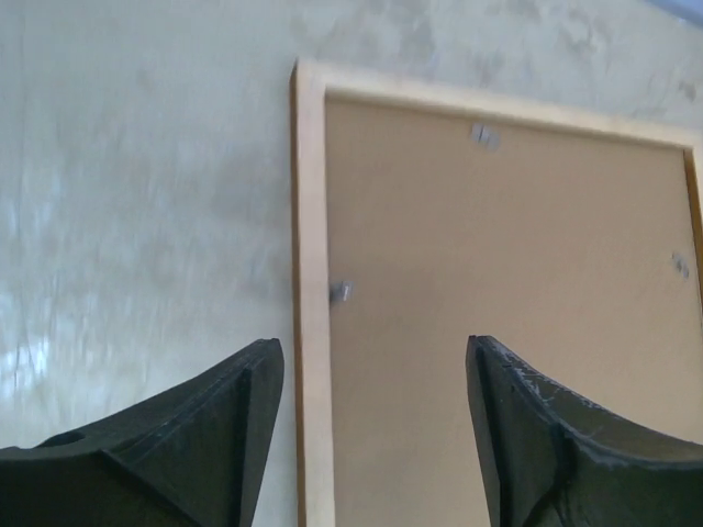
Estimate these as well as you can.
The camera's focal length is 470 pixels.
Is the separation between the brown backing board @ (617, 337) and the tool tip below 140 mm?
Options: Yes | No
No

